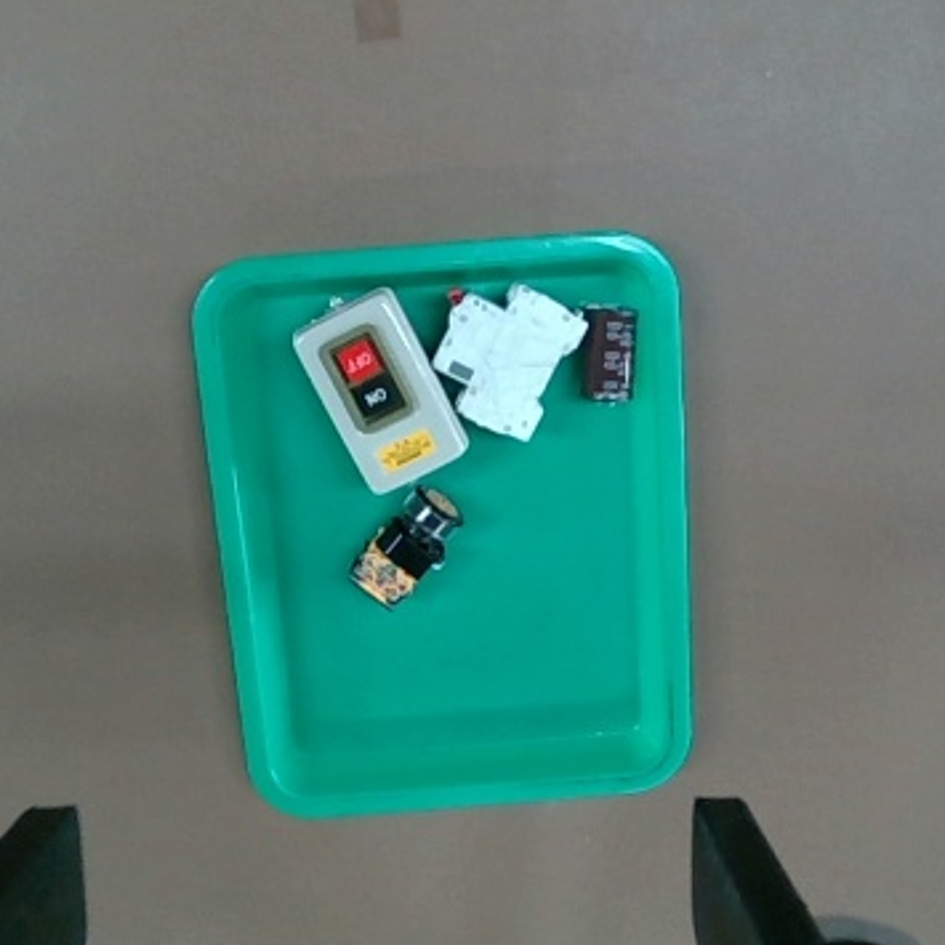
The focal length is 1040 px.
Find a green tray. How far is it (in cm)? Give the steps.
Position in the image: (477, 690)
Edge pixels: (430, 246), (475, 803)
Size in the image = sqrt((475 - 430)^2 + (803 - 246)^2) = 559 px
True size: about 33.4 cm
Depth = focal length * true size / size in the image = 1040 * 33.4 / 559 = 62.1 cm
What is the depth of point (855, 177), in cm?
57.7
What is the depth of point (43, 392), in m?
0.59
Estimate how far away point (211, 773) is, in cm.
64.2
